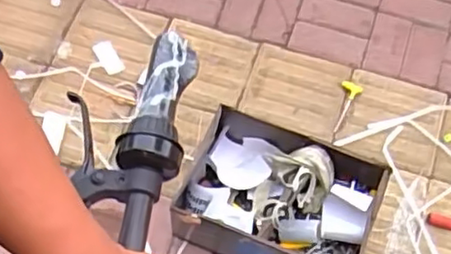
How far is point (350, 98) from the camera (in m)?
1.574
